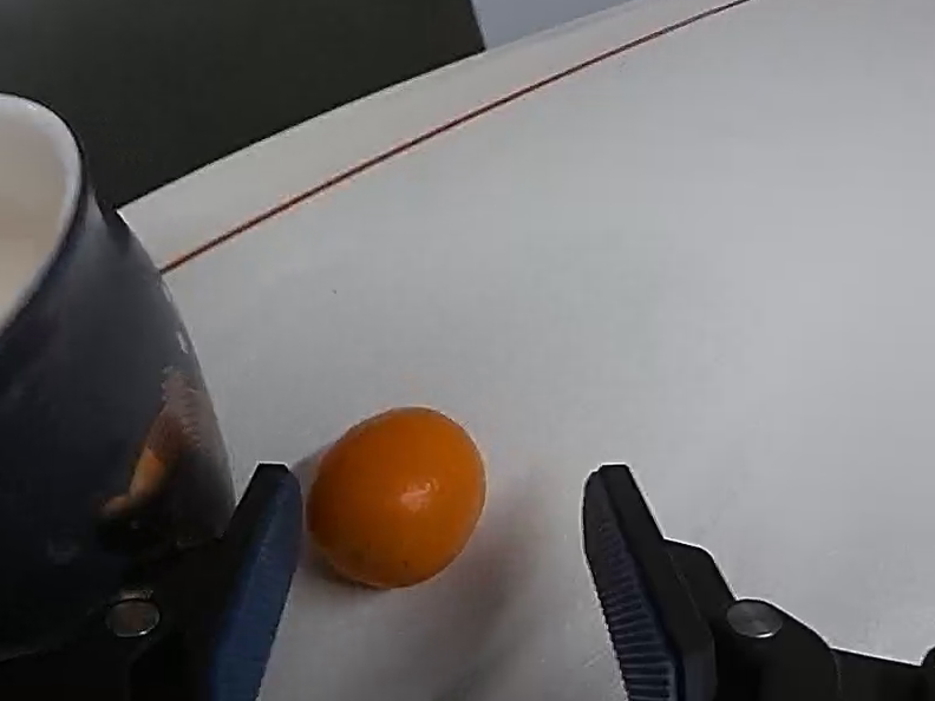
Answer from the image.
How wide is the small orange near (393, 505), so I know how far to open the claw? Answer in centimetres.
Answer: 3.4 cm.
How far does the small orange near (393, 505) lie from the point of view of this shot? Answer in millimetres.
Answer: 119 mm.
